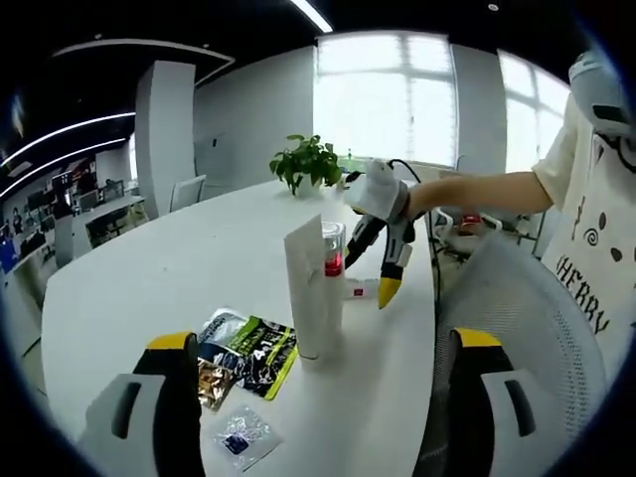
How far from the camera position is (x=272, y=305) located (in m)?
0.338

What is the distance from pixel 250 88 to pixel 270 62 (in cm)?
50.5

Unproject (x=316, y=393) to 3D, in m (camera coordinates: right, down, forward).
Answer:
(-0.007, 0.179, 0.194)

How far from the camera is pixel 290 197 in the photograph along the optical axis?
42.80 inches

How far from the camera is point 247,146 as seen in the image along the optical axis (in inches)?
106.54

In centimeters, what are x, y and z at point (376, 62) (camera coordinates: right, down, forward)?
(63.7, -209.8, 179.6)

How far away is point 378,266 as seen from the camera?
1.484 ft

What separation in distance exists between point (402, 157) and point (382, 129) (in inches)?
15.97

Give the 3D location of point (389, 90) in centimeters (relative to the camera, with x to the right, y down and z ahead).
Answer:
(76.8, -170.1, 191.5)

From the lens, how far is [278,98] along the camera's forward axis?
232.6 centimetres

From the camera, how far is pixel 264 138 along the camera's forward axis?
2590mm

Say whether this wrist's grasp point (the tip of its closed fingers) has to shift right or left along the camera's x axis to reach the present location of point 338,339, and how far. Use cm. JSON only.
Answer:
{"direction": "right", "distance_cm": 2.5}

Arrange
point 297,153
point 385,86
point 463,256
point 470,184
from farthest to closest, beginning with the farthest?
point 385,86
point 463,256
point 297,153
point 470,184

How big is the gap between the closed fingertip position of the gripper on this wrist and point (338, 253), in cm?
10.8

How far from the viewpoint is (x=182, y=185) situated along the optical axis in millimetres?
996

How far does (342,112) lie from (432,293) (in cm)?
246.0

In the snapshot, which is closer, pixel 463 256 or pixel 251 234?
pixel 251 234

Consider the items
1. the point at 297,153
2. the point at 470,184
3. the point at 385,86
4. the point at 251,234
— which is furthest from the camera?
the point at 385,86

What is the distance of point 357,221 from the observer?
0.731 m

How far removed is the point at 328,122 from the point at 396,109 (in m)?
0.840

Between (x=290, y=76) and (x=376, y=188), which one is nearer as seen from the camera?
(x=376, y=188)

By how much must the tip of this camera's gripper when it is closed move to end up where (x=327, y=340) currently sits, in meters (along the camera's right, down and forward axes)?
(0.009, 0.082, 0.126)

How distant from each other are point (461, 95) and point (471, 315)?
100.96 inches

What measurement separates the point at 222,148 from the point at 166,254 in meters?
3.012

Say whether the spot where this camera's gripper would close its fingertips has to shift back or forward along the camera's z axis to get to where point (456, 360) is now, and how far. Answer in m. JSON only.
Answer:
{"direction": "back", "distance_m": 0.055}

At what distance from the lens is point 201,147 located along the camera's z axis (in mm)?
2976

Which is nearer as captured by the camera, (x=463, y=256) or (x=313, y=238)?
(x=313, y=238)
